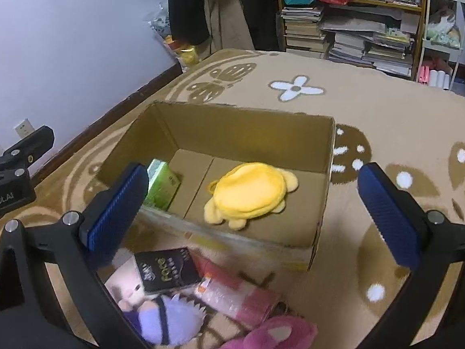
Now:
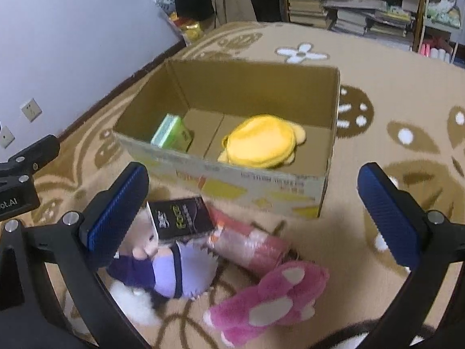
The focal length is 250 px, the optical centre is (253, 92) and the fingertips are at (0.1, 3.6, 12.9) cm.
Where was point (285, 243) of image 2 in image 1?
[273, 296]
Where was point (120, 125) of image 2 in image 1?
[104, 173]
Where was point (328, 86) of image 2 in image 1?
[322, 135]
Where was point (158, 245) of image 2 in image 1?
[145, 295]
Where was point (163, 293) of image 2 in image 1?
[150, 340]
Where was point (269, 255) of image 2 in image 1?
[257, 309]
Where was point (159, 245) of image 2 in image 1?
[145, 295]
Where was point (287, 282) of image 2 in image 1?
[273, 340]
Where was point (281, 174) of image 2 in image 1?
[270, 231]
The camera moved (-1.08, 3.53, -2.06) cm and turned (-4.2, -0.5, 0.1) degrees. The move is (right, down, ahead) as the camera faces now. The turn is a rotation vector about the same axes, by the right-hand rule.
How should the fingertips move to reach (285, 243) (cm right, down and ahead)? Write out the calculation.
Match in image 1: (273, 296)
Lens distortion: too large to triangulate
Depth ≈ 22.7 cm
Right of the camera ≈ 3.4 cm
Down from the camera ≈ 15.9 cm
Offset = (right, down, depth) - fingertips = (3.4, 15.9, 22.7) - (0.1, 3.6, 12.9) = (3.3, 12.3, 9.8) cm
Between the fingers? no
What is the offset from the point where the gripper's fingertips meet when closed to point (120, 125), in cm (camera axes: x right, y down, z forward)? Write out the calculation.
Match in image 1: (104, 173)
Lens distortion: too large to triangulate
Depth ≈ 27.1 cm
Right of the camera ≈ -16.1 cm
Down from the camera ≈ 4.1 cm
Offset = (right, down, depth) - fingertips = (-16.1, 4.1, 27.1) - (0.1, 3.6, 12.9) = (-16.2, 0.5, 14.2) cm
Between the fingers? no
